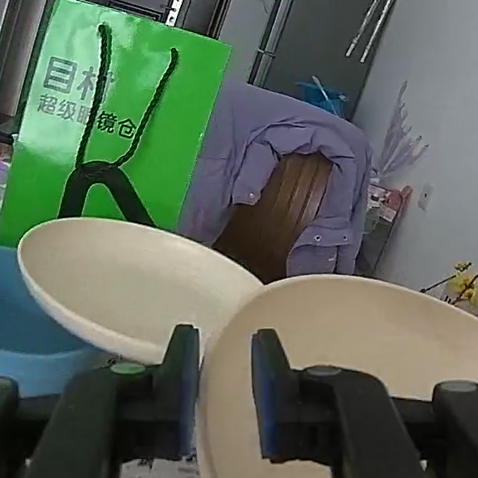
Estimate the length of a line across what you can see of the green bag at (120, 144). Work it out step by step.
Actual span ~ 16.6 cm
Opposite edges: (22, 116), (194, 166)
Span in the image = sqrt((194 - 22)**2 + (166 - 116)**2) = 179 px
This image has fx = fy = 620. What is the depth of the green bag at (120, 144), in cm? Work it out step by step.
Depth = focal length * actual span / span in the image = 620 * 16.6 / 179 = 57.5 cm
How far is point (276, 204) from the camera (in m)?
1.232
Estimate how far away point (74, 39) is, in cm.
53.3
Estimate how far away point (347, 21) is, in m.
3.010
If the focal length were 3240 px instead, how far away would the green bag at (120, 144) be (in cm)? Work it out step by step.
Depth = focal length * actual span / span in the image = 3240 * 16.6 / 179 = 300.5 cm
